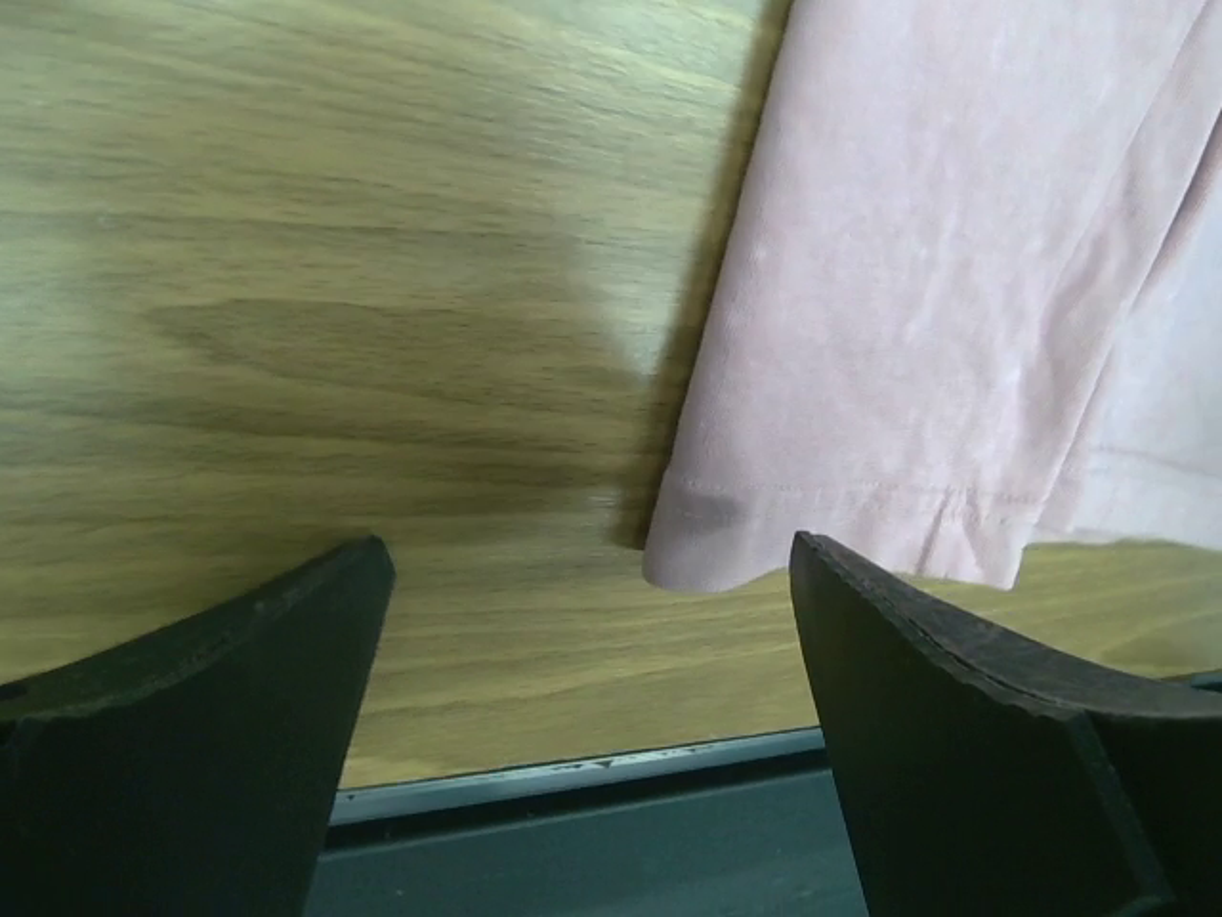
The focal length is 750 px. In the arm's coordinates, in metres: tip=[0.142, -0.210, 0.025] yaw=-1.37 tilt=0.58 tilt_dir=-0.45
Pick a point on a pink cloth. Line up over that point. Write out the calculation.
Pink cloth: pixel (961, 352)
Where the gripper would land: (561, 513)
Gap right in the image: about 0.105 m
Gap up in the image: about 0.026 m
Image right, in the arm's axes = (cos(yaw), sin(yaw)) = (cos(-1.37), sin(-1.37)) = (0.199, -0.980)
Image up, in the arm's axes = (-sin(yaw), cos(yaw)) = (0.980, 0.199)
Move = gap right * image right + gap up * image up = 0.105 * (0.199, -0.980) + 0.026 * (0.980, 0.199) = (0.046, -0.098) m
Goal = tip + move = (0.142, -0.210) + (0.046, -0.098) = (0.188, -0.308) m
Distance to move = sqrt(0.046^2 + (-0.098)^2) = 0.108 m
Lined up before moving (within 0.02 m)? 0.108 >= 0.02, so no
